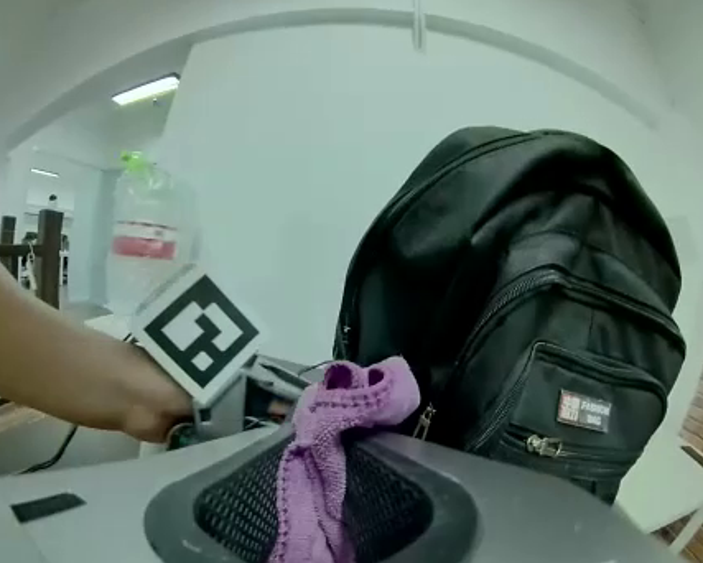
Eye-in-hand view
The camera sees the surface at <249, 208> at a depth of 31.1 inches.
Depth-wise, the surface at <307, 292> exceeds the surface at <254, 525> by 27.7 inches.
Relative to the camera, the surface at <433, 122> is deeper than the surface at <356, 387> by 25.6 inches.
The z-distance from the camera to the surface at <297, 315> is 30.2 inches.
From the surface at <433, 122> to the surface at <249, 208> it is 26.7 inches.
